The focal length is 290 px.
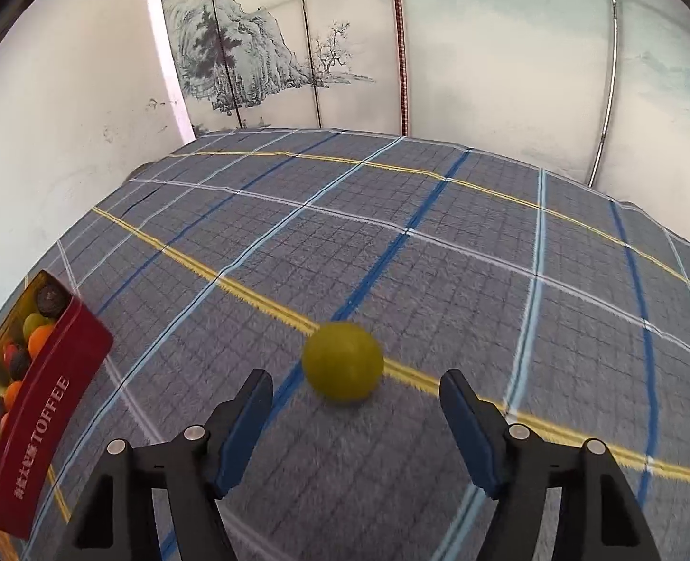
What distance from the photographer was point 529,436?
0.061 metres

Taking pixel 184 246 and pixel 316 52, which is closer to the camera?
pixel 184 246

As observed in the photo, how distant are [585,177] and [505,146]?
0.214m

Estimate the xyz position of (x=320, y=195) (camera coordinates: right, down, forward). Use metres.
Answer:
(-0.024, -0.084, 0.281)

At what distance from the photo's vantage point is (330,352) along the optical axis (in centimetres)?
11.8

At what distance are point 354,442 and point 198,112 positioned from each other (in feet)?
6.018

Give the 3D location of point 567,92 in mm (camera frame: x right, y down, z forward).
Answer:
(465, -413, 388)

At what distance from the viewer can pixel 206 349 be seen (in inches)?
6.41

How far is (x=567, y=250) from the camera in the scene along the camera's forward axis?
19.1 cm

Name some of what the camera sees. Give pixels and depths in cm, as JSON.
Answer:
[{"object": "blue-grey plaid tablecloth", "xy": [452, 268], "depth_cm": 18.9}, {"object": "yellow-green fruit", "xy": [343, 360], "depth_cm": 11.6}]

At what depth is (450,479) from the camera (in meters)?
0.099

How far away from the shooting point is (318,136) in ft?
1.437

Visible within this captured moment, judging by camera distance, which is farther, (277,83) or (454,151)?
(277,83)

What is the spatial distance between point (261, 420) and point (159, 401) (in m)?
0.097

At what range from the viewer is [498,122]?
1.774 feet

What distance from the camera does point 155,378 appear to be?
150 mm

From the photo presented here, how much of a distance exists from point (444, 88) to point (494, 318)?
0.646 metres
